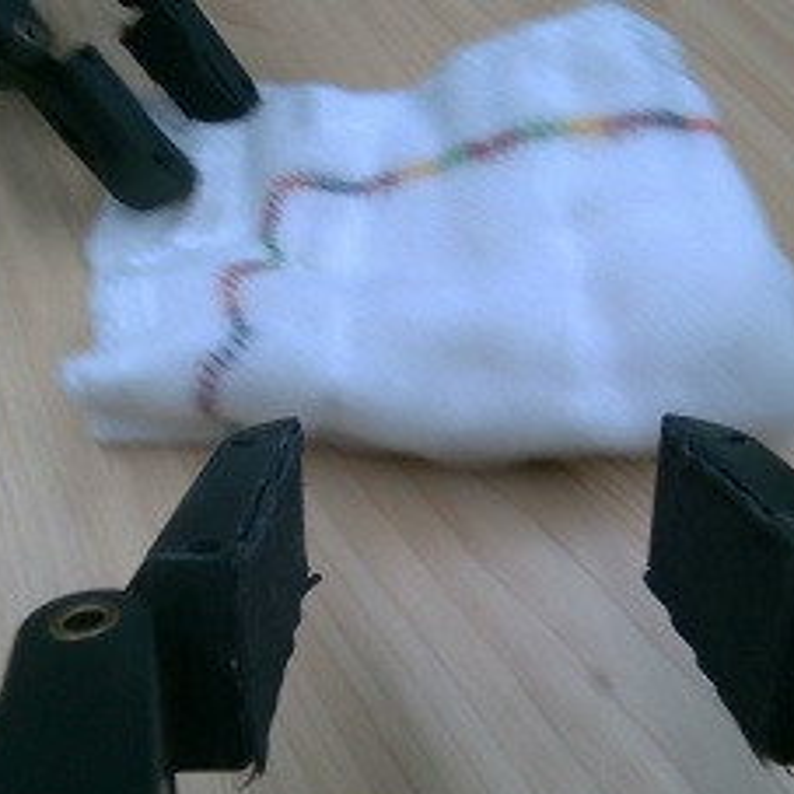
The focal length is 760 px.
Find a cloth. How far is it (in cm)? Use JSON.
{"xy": [463, 271], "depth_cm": 16.3}
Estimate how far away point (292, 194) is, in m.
0.187
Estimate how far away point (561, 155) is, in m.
0.168
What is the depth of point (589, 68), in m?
0.178
